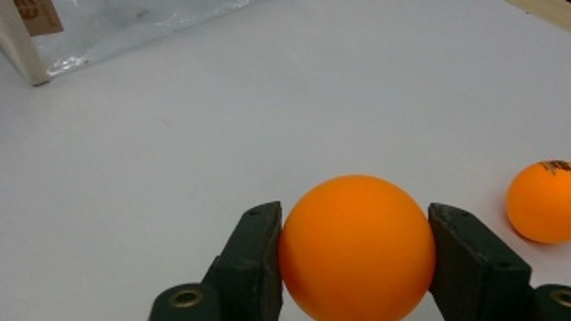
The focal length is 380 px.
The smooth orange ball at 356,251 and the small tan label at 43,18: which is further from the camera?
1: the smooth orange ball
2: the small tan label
2
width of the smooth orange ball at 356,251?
34 millimeters
